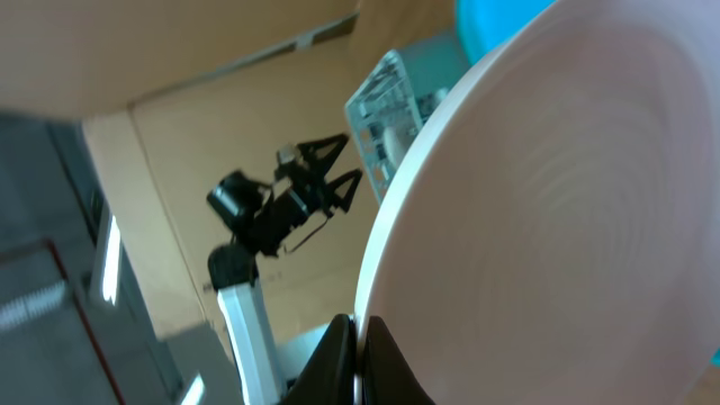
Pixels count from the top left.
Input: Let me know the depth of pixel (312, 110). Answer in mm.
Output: I'd say 1055 millimetres.
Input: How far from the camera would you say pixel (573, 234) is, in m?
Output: It's 0.129 metres away.
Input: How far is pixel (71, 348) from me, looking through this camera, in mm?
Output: Approximately 2317 millimetres.
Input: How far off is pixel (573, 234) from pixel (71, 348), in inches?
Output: approx 120.1 inches
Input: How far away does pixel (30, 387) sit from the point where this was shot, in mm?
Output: Roughly 2241 millimetres from the viewpoint.
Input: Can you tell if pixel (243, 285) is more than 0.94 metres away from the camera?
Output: no
